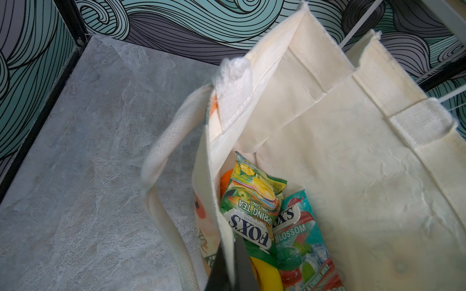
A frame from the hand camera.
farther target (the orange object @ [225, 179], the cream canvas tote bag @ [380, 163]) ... the orange object
